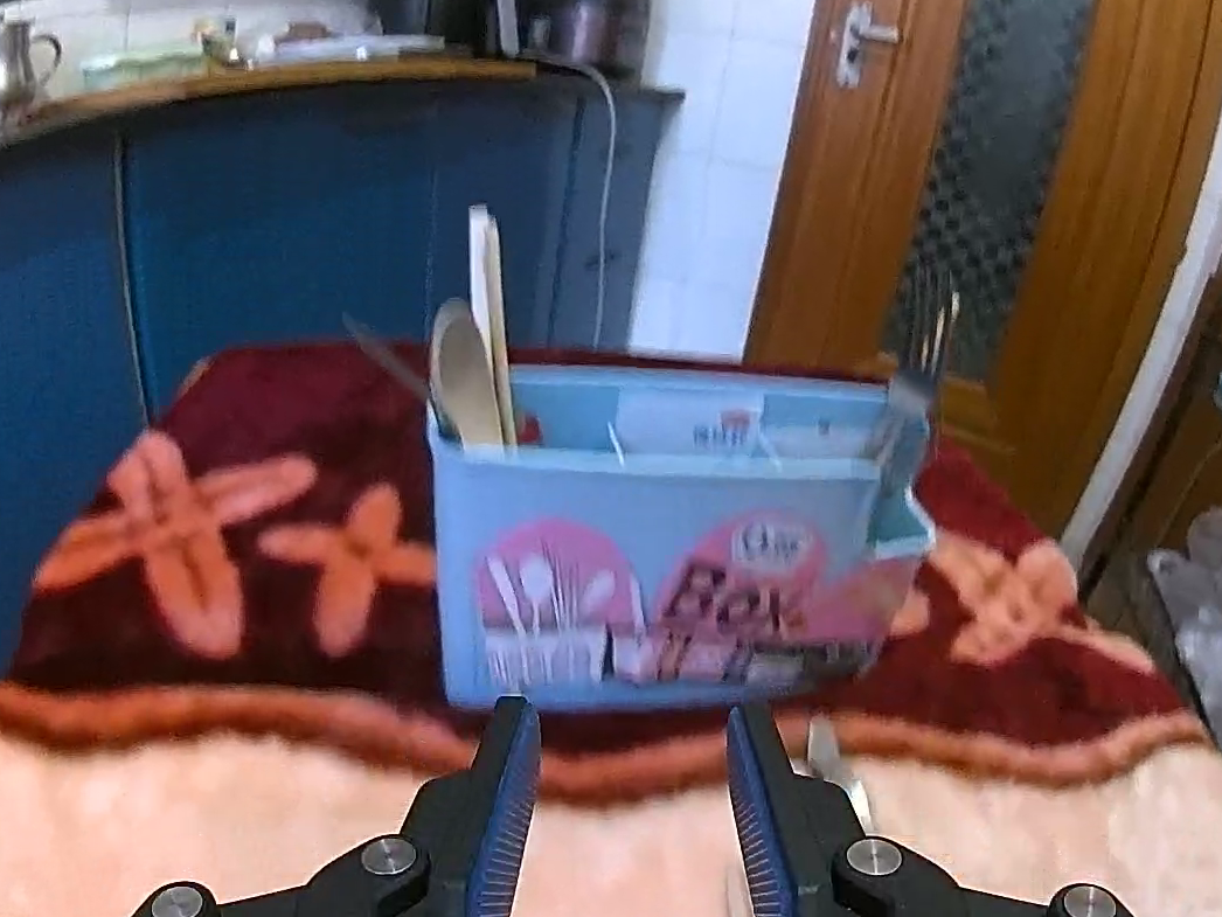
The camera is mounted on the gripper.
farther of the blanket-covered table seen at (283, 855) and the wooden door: wooden door
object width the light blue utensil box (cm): 13
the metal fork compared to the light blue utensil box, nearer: light blue utensil box
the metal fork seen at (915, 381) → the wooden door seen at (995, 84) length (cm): 127
